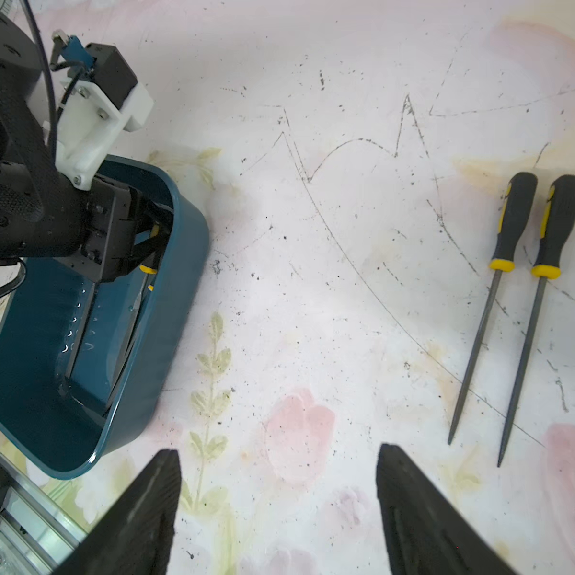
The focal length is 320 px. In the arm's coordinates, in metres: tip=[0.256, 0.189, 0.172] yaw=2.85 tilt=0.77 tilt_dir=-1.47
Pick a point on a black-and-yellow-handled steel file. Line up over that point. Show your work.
Black-and-yellow-handled steel file: pixel (520, 190)
Where the gripper would land: (351, 404)
Error right in the picture ≈ 0.118 m
Error up in the picture ≈ 0.131 m
Picture right, in the arm's axes = (cos(yaw), sin(yaw)) = (cos(2.85), sin(2.85)) = (-0.958, 0.287)
Picture up, in the arm's axes = (-sin(yaw), cos(yaw)) = (-0.287, -0.958)
Move = error right · picture right + error up · picture up = 0.118 · (-0.958, 0.287) + 0.131 · (-0.287, -0.958) = (-0.151, -0.092) m
Goal = tip + move = (0.256, 0.189) + (-0.151, -0.092) = (0.105, 0.097) m
Length of the move = √((-0.151)² + (-0.092)²) = 0.177 m
Lined up to begin with (within 0.02 m)? 0.177 ≥ 0.02, so no
